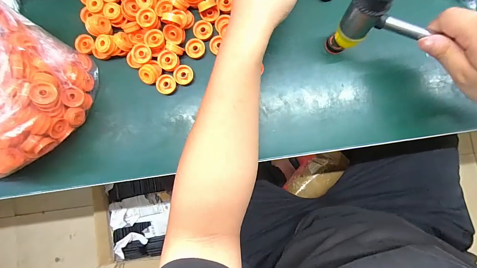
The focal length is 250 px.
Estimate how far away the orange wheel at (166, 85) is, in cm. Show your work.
Endpoints: (155, 84), (176, 84)
Real span ≈ 2.8 cm
Span in pixels = 176 - 155 = 21 px
Distance from the camera = focal length · real span / span in pixels = 250 · 2.8 / 21 = 33.3 cm
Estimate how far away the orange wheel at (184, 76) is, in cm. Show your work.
Endpoints: (173, 75), (193, 75)
Real span ≈ 2.8 cm
Span in pixels = 193 - 173 = 20 px
Distance from the camera = focal length · real span / span in pixels = 250 · 2.8 / 20 = 35.0 cm
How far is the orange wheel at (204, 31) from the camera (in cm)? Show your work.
Endpoints: (203, 20), (203, 40)
Real span ≈ 2.7 cm
Span in pixels = 40 - 20 = 20 px
Distance from the camera = focal length · real span / span in pixels = 250 · 2.7 / 20 = 33.8 cm
